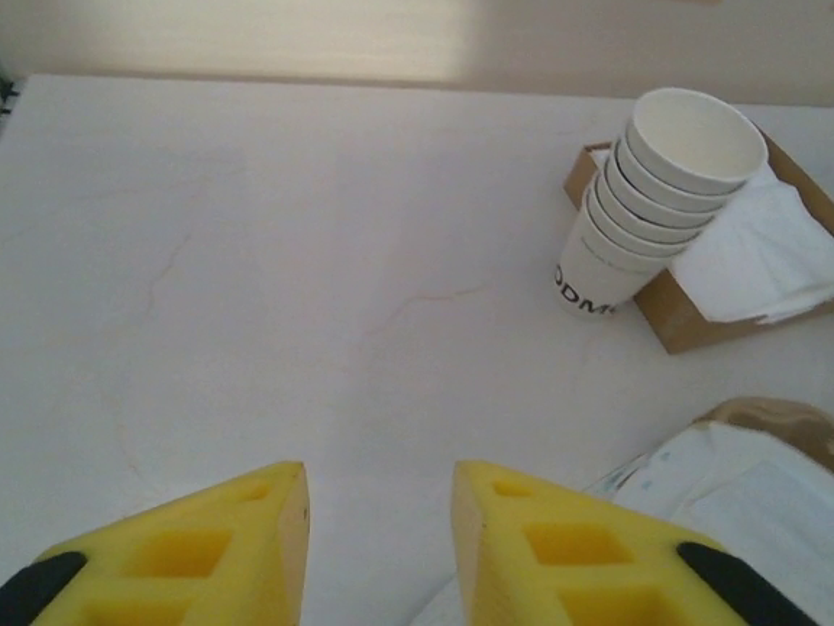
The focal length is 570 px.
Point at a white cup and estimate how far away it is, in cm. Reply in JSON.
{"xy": [694, 141], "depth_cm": 36.6}
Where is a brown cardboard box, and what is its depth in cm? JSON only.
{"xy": [681, 328], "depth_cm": 47.4}
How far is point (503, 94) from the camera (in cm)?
67.6
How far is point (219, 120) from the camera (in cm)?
61.0
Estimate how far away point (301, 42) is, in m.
0.630
